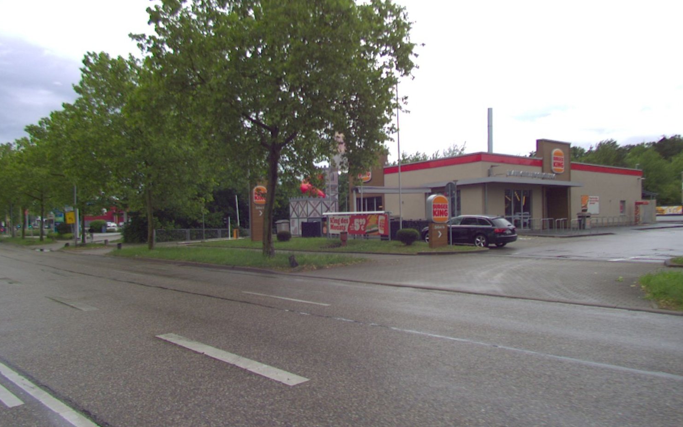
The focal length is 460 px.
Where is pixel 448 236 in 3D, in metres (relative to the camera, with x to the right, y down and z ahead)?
(4.78, 0.98, 20.59)

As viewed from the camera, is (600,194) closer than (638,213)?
Yes

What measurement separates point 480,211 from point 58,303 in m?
25.5

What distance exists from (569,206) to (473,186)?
1103cm

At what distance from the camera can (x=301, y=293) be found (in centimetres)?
1071

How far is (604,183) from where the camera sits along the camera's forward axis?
132ft

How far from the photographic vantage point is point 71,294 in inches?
444

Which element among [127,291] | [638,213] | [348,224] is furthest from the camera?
[638,213]

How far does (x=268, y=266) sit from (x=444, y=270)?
20.6ft

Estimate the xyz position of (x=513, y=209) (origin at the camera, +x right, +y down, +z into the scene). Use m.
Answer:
(12.02, -0.23, 32.27)

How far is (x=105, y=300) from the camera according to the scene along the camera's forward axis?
10.1m

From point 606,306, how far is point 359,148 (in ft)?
32.5

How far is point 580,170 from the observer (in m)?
37.7

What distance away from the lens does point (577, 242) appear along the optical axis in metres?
23.6

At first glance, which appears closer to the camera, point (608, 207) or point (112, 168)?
point (112, 168)

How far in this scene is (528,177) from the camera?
31.0 meters

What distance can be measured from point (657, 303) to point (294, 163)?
52.2ft

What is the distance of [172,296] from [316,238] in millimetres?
19374

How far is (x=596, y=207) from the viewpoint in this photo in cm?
3931

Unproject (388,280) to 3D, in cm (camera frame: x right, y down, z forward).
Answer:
(133, 185, 1301)

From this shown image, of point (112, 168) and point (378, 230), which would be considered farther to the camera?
point (112, 168)

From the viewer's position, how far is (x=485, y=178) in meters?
30.0

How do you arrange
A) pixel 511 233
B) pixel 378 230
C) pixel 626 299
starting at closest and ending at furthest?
pixel 626 299 < pixel 511 233 < pixel 378 230
